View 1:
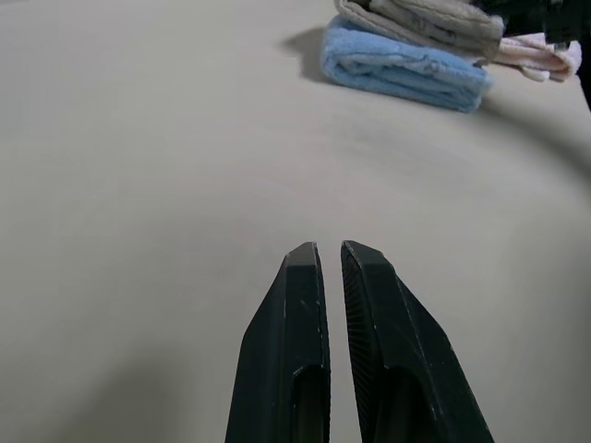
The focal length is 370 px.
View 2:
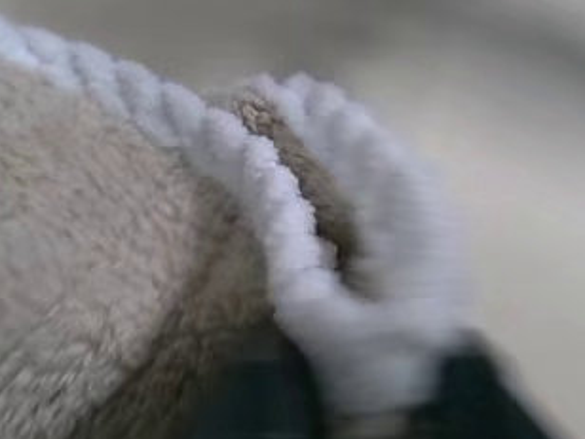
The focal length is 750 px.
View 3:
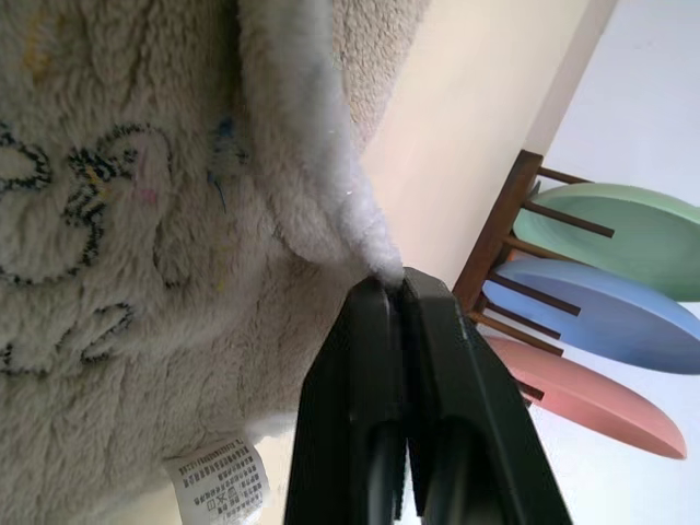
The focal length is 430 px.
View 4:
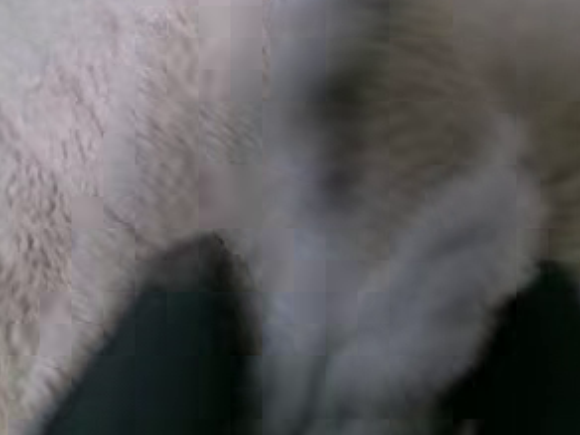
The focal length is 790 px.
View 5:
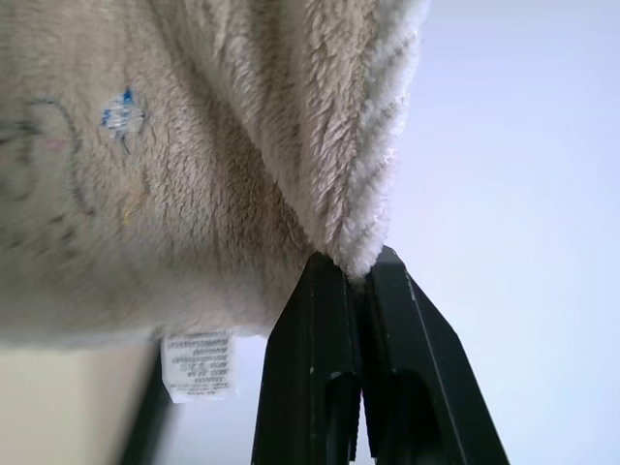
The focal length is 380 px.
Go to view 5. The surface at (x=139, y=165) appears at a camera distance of 10.1 cm.
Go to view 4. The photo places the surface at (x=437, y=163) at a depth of 7.5 cm.
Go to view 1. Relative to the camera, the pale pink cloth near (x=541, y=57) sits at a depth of 49.2 cm.
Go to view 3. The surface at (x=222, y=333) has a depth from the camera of 8.8 cm.
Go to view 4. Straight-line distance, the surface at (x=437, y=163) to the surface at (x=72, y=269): 5.3 cm.
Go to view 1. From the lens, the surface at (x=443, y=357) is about 6.2 cm away.
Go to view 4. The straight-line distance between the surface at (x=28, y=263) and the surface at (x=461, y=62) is 6.3 cm.
